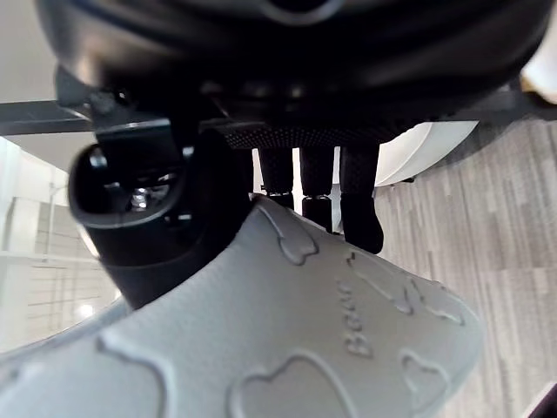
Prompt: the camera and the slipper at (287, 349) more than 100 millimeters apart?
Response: no

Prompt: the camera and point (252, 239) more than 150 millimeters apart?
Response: no

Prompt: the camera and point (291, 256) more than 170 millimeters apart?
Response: no

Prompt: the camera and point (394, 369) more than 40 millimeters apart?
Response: yes

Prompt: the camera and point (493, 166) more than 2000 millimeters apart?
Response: no

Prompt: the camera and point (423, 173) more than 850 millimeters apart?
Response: yes

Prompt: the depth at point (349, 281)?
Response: 75 millimeters from the camera.

